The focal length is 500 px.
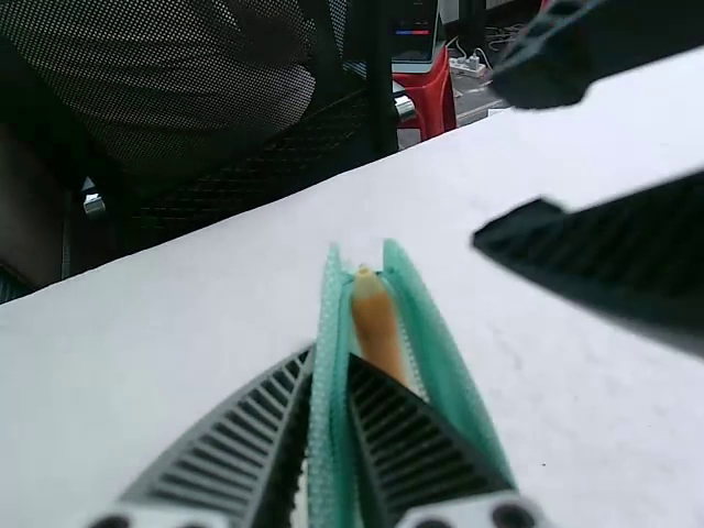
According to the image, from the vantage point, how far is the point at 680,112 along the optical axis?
45.9 centimetres

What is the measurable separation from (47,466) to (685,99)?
1.986 feet

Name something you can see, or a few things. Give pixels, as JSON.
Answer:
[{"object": "teal pouch", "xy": [446, 375]}]

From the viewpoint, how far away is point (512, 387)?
1.015 ft

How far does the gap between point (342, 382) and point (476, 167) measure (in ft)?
1.175

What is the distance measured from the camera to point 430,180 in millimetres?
434

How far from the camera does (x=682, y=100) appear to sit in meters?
0.471

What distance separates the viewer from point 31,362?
0.374 meters

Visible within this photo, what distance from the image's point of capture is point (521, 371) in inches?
12.41

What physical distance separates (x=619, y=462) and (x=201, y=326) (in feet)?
0.913

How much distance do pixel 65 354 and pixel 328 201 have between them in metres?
0.235

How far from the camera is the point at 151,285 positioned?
0.398m

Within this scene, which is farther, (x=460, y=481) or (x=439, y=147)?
(x=439, y=147)

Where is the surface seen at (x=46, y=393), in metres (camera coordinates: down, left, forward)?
(0.095, 0.209, 0.356)

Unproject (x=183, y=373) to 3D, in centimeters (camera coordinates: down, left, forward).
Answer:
(7.9, 11.0, 34.9)

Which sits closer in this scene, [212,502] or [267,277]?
[212,502]

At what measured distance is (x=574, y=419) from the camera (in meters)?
0.292

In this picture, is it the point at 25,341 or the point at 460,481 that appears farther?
the point at 25,341
